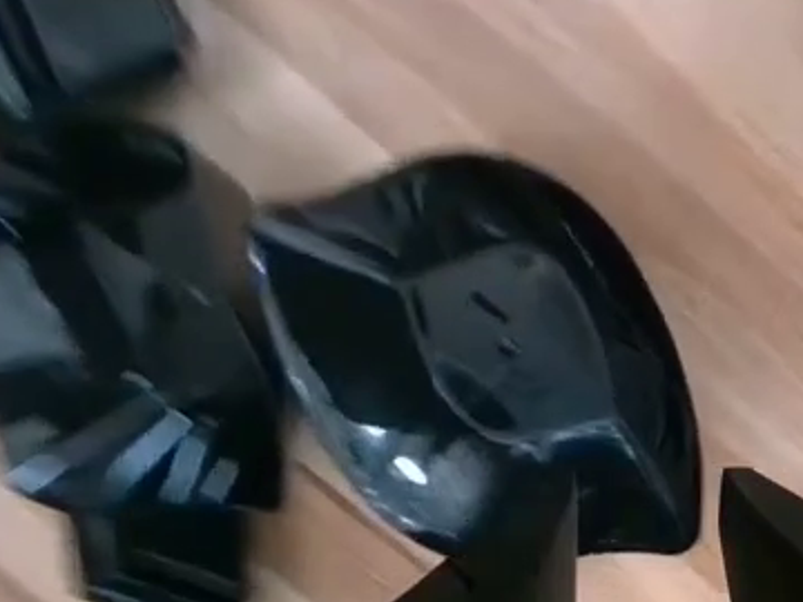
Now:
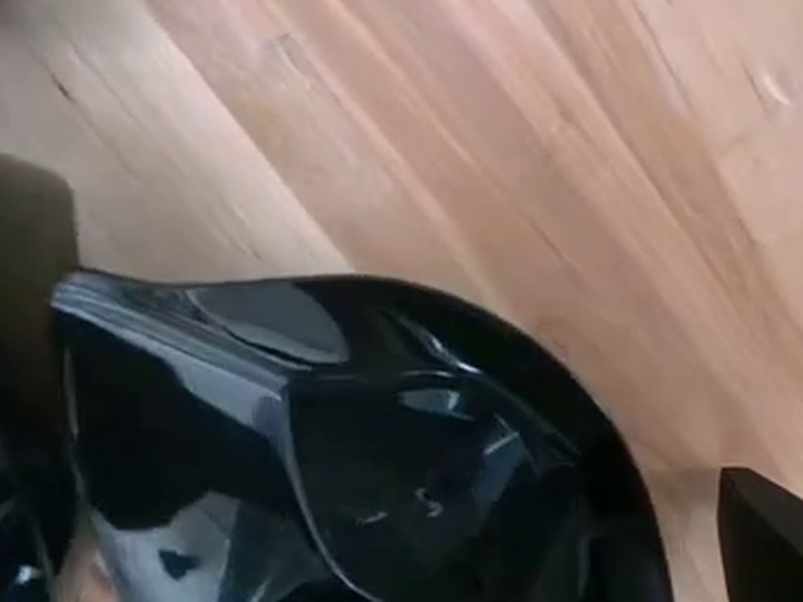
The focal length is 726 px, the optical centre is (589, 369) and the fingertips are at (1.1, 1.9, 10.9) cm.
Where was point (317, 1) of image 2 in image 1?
[360, 8]
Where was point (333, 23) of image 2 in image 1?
[371, 17]
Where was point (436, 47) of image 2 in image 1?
[438, 13]
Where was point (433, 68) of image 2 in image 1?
[441, 26]
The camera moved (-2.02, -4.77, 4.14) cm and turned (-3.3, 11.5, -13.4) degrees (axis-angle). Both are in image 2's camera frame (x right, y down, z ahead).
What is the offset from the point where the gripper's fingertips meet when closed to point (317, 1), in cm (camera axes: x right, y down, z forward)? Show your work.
Match in image 1: (360, 8)
Lens distortion: small
With the camera's turn undone = (360, 8) rotated by (3.3, -11.5, 13.4) degrees = (286, -144)
Shift in y = -144 - 1 = -145 px
Pixels from centre = -144 - 369 = -513 px
Depth = (focal length · move down - pixels from centre · move ahead) / shift = (726 · (-4.77) - (-513) · 4.14) / (-145) = (-3463.02 - (-2123.82)) / (-145) = -1339.2 / (-145) = 9.2 cm
Right of the camera = (x - centre x) · depth / focal length = (317 - 589) · 9.2 / 726 = -3.4 cm
Down from the camera = (y - centre y) · depth / focal length = (1 - 369) · 9.2 / 726 = -4.7 cm
Offset = (right, down, depth) - fingertips = (-3.4, -4.7, 9.2) - (1.1, 1.9, 10.9) = (-4.5, -6.6, -1.7) cm
Between the fingers? no
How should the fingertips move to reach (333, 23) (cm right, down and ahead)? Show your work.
Match in image 1: (371, 17)
Lens distortion: small
With the camera's turn undone = (371, 17) rotated by (3.3, -11.5, 13.4) degrees = (297, -129)
Shift in y = -129 - 23 = -152 px
Pixels from centre = -129 - 369 = -498 px
Depth = (focal length · move down - pixels from centre · move ahead) / shift = (726 · (-4.77) - (-498) · 4.14) / (-152) = (-3463.02 - (-2061.72)) / (-152) = -1401.3 / (-152) = 9.2 cm
Right of the camera = (x - centre x) · depth / focal length = (333 - 589) · 9.2 / 726 = -3.2 cm
Down from the camera = (y - centre y) · depth / focal length = (23 - 369) · 9.2 / 726 = -4.4 cm
Offset = (right, down, depth) - fingertips = (-3.2, -4.4, 9.2) - (1.1, 1.9, 10.9) = (-4.3, -6.3, -1.7) cm
Between the fingers? no
